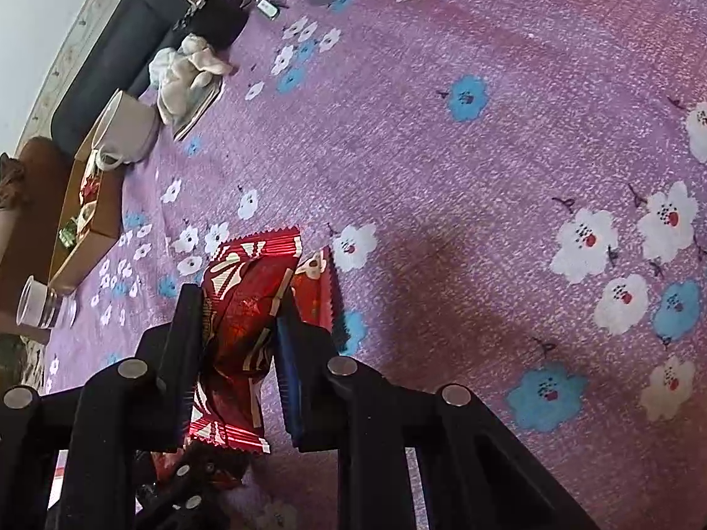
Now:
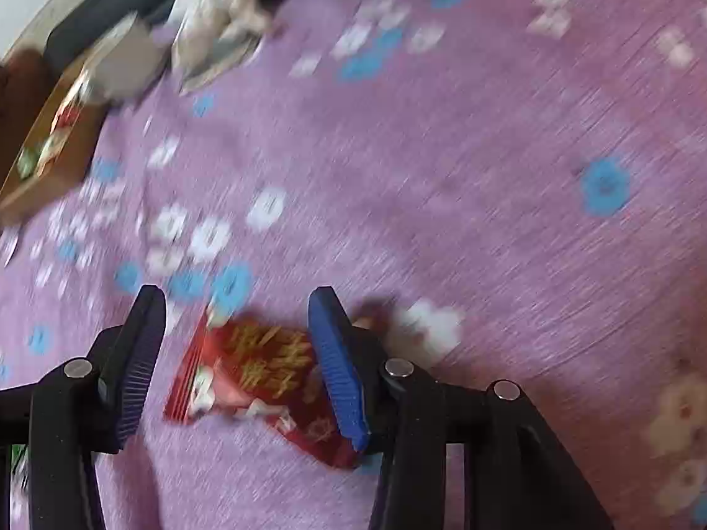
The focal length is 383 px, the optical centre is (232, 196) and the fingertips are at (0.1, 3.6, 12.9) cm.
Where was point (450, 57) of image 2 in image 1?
[348, 46]
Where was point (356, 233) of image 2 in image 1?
[302, 197]
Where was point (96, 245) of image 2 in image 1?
[140, 275]
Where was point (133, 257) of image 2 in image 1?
[169, 272]
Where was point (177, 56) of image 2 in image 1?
[163, 111]
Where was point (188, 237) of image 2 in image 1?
[202, 242]
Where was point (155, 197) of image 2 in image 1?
[174, 223]
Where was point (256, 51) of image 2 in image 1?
[221, 88]
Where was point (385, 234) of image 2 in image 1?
[319, 191]
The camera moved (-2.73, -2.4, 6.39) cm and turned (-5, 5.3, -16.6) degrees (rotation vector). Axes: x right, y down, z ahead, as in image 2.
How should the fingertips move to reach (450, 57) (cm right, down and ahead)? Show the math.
Match in image 1: (348, 46)
Lens distortion: too large to triangulate
Depth ≈ 15.7 cm
Right of the camera ≈ 10.8 cm
Down from the camera ≈ -6.9 cm
Offset = (right, down, depth) − fingertips = (10.8, -6.9, 15.7) − (0.1, 3.6, 12.9) = (10.7, -10.5, 2.8) cm
Between the fingers? no
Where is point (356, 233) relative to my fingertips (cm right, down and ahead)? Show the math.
Match in image 1: (302, 197)
Lens distortion: small
Corrected for the turn = (302, 197) rotated by (5, -5.3, 16.6) degrees = (268, 179)
Shift in x = 268 − 356 = -88 px
Pixels from centre = 268 − 232 = 36 px
Depth = (focal length × move right − pixels from centre × move ahead) ÷ shift = (383 × (-2.73) − 36 × 6.39) ÷ (-88) = (-1045.59 − 230.04) ÷ (-88) = -1275.63 ÷ (-88) = 14.5 cm
Right of the camera ≈ 4.9 cm
Down from the camera ≈ 1.5 cm
Offset = (right, down, depth) − fingertips = (4.9, 1.5, 14.5) − (0.1, 3.6, 12.9) = (4.8, -2.1, 1.6) cm
Between the fingers? no
